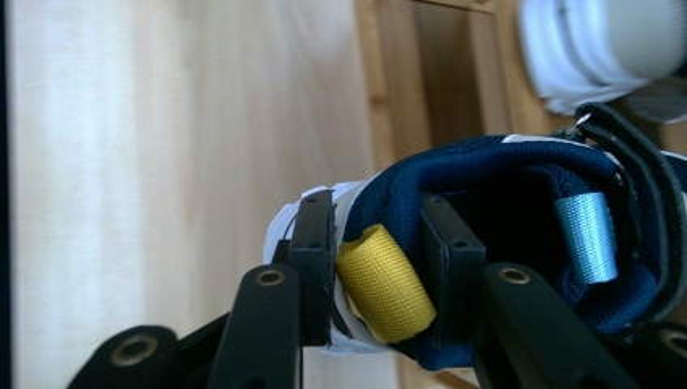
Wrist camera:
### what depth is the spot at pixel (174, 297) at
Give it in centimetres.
~29.9 centimetres

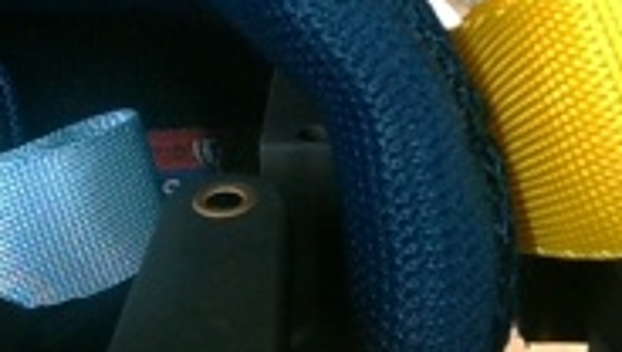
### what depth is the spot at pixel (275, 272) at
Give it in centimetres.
~6.9 centimetres

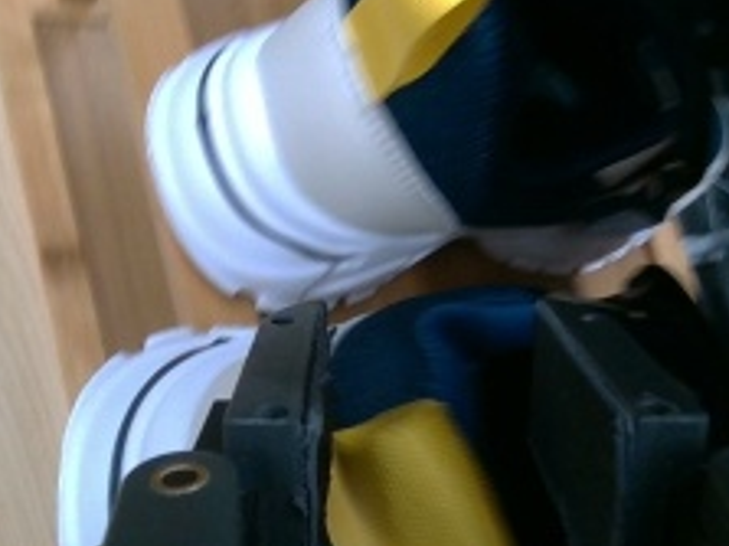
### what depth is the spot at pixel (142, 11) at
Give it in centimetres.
~21.2 centimetres

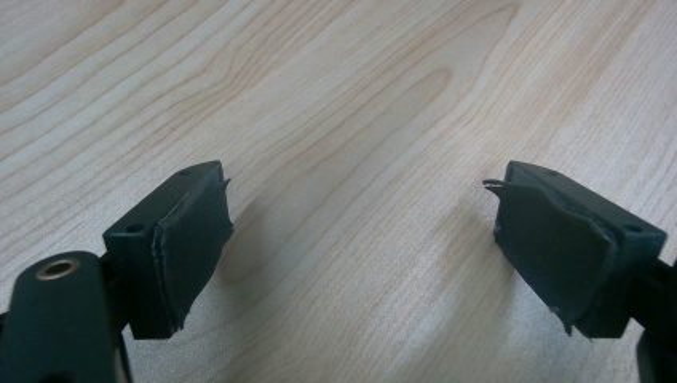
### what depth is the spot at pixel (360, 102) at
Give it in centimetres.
~12.2 centimetres

